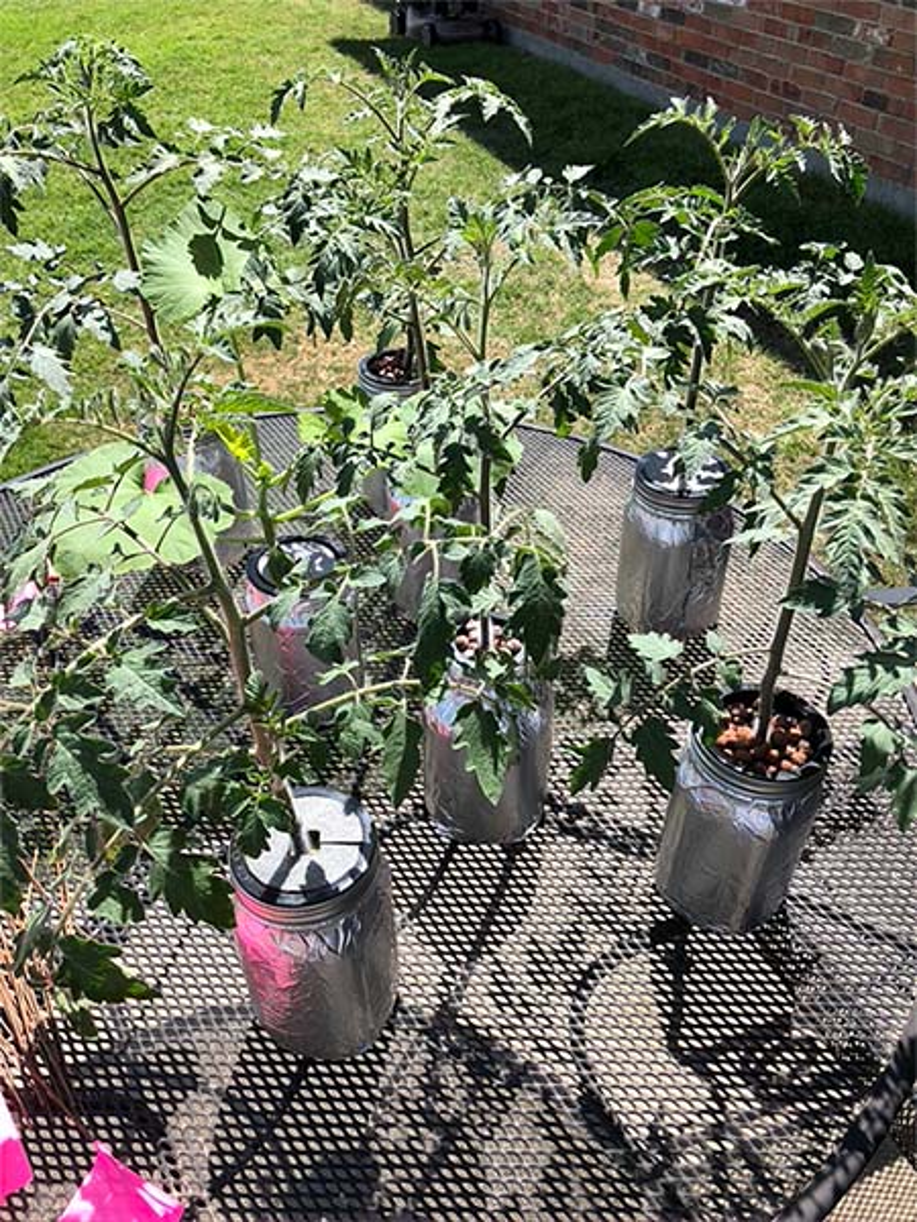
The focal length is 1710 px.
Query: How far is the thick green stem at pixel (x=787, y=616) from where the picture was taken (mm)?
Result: ~1193 mm
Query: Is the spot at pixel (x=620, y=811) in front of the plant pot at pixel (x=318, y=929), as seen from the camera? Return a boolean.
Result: false
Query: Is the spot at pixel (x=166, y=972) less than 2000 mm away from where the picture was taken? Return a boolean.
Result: true
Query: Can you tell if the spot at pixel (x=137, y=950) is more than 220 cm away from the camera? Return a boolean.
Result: false
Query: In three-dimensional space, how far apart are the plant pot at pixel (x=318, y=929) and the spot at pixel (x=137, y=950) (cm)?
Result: ~20.3 cm
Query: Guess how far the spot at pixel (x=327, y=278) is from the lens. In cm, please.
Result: ~117.3 cm
